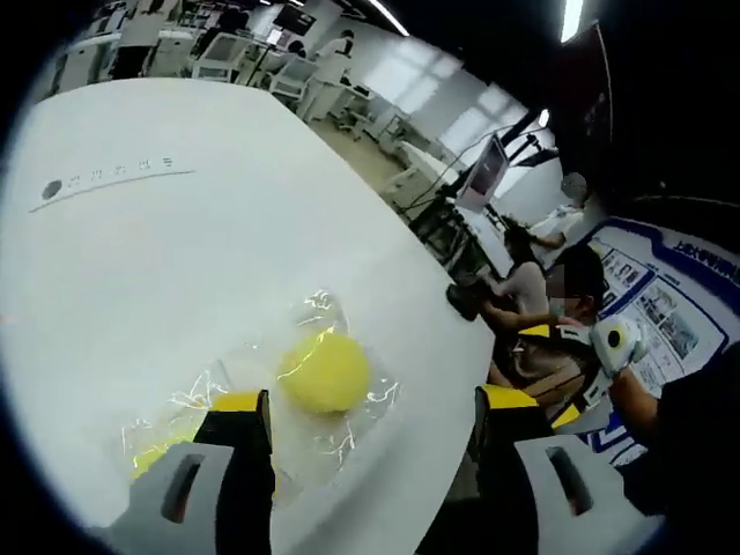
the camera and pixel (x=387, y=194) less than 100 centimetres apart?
no
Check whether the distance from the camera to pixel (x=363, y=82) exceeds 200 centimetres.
yes
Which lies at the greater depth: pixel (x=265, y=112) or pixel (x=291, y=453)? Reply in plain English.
For pixel (x=265, y=112) versus pixel (x=291, y=453), the deeper object is pixel (x=265, y=112).
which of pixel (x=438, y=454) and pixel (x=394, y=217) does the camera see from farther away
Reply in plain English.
Between pixel (x=438, y=454) and pixel (x=394, y=217), the more distant from the lens is pixel (x=394, y=217).
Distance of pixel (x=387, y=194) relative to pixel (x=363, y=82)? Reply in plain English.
A string stretched from pixel (x=363, y=82) to pixel (x=387, y=194) would measure 345.0 centimetres.
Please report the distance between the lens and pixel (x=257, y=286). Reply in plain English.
Measured from the camera, pixel (x=257, y=286) is 24.4 centimetres away.
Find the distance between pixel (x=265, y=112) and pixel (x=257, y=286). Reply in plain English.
Taking depth into account, pixel (x=265, y=112) and pixel (x=257, y=286) are 60.7 centimetres apart.
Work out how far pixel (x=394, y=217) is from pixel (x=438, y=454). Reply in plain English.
The vector from pixel (x=394, y=217) to pixel (x=438, y=454) has a length of 50.8 centimetres.
